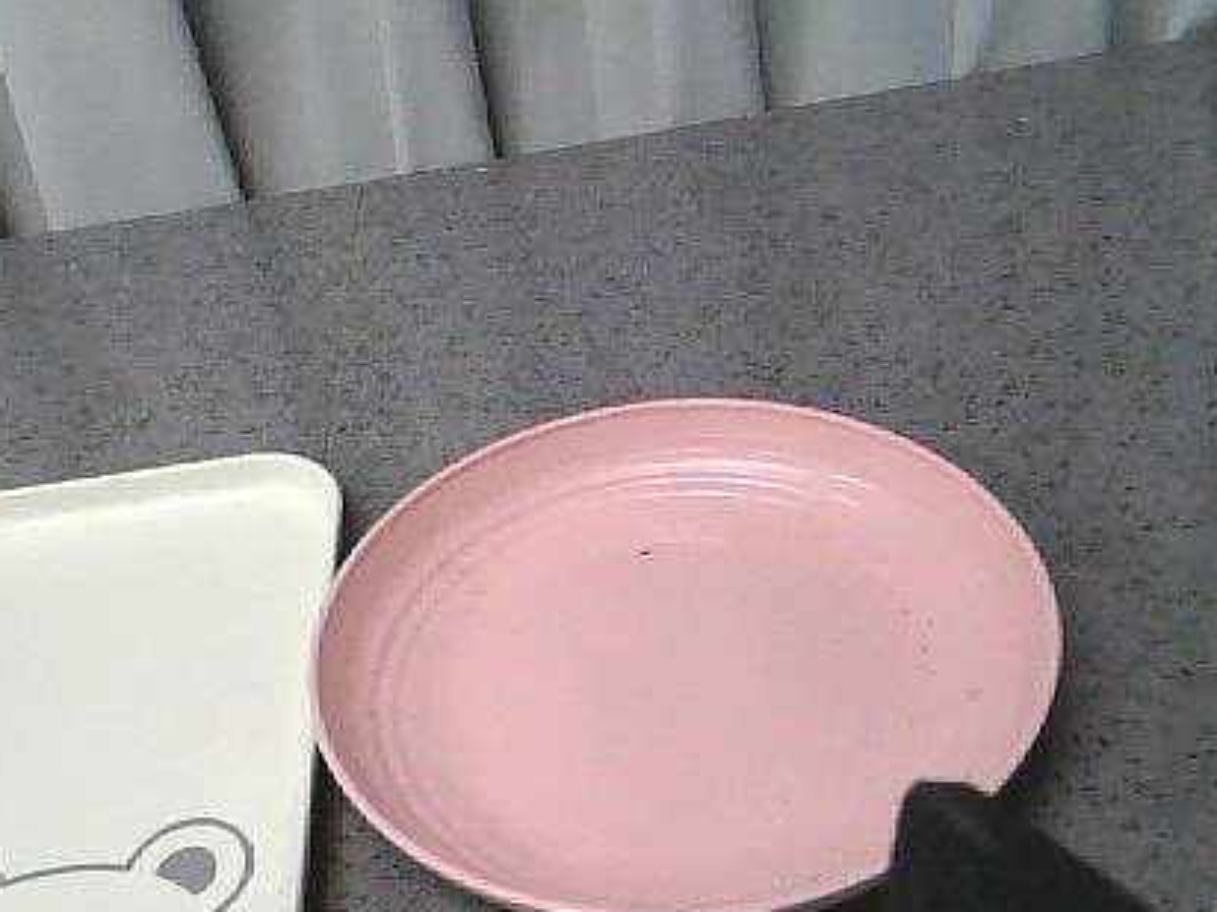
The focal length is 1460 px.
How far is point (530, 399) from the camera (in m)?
0.545
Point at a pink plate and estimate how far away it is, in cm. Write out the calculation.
Location: (648, 665)
Opposite edges: (317, 665), (1058, 665)
Apparent size = 1058 - 317 = 741 px
Real size ~ 19.4 cm
Distance from the camera = focal length * real size / apparent size = 1460 * 19.4 / 741 = 38.2 cm
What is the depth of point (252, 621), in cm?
46.6
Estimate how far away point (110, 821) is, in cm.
41.2
